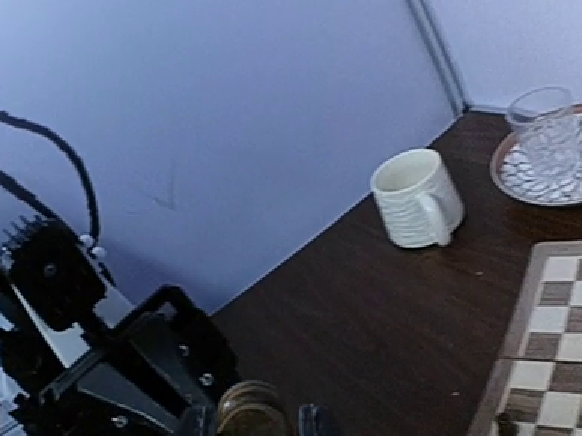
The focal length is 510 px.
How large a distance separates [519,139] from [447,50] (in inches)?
13.27

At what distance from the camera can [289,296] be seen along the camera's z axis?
66.5 centimetres

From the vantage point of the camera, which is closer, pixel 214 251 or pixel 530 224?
pixel 530 224

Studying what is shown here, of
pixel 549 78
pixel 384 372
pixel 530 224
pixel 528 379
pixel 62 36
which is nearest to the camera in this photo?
pixel 528 379

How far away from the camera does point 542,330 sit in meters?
0.398

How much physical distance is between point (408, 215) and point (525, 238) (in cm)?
14.0

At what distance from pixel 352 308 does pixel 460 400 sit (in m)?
0.197

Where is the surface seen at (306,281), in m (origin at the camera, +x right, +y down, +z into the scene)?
(0.020, 0.084, 0.673)

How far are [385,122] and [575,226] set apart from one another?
404 millimetres

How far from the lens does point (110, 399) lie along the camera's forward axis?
214 millimetres

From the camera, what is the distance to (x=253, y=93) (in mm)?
719

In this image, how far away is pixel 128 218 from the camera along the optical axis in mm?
682

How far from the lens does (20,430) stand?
0.639 metres

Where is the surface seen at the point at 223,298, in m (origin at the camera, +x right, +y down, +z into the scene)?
(-0.103, 0.124, 0.777)

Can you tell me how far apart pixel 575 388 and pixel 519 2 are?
0.525m

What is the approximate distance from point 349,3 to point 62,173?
503mm

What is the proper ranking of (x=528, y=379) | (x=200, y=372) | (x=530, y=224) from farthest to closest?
(x=530, y=224) → (x=528, y=379) → (x=200, y=372)

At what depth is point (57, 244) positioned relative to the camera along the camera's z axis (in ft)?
0.704

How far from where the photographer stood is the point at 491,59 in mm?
751

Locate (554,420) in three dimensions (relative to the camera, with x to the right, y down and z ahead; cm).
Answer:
(19.6, 15.4, 32.8)

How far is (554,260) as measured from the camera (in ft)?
1.484

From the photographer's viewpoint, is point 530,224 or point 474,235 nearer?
point 530,224

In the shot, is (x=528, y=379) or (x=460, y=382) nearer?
(x=528, y=379)
